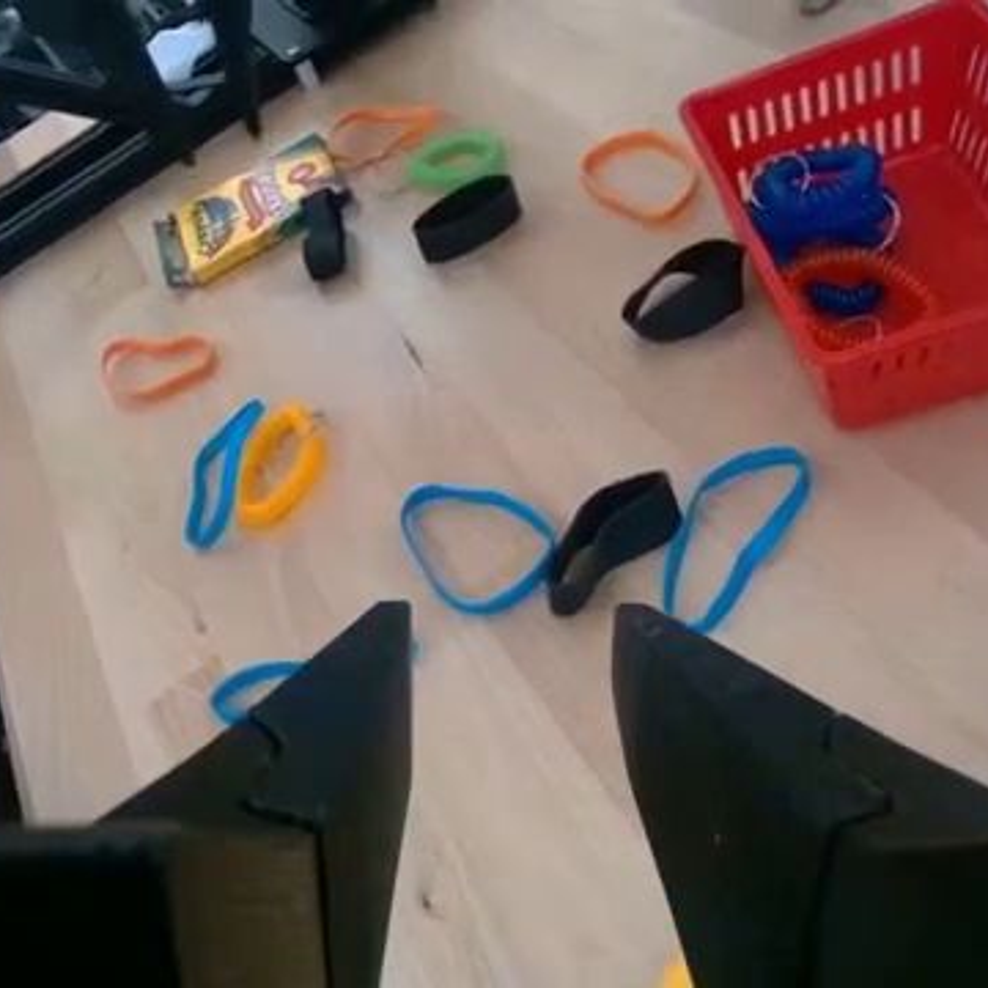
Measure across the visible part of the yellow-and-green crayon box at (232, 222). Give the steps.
Physical span: about 11.2 cm
Edge pixels: (162, 261), (333, 167)
Span in pixels = sqrt((333 - 162)^2 + (261 - 167)^2) = 195 px
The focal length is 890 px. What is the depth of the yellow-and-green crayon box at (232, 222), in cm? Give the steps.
Distance = focal length * physical span / span in pixels = 890 * 11.2 / 195 = 51.1 cm
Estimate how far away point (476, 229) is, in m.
0.427
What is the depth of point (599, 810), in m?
0.268
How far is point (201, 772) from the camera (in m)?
0.064
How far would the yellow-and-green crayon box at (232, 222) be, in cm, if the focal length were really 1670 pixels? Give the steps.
Distance = focal length * physical span / span in pixels = 1670 * 11.2 / 195 = 95.9 cm
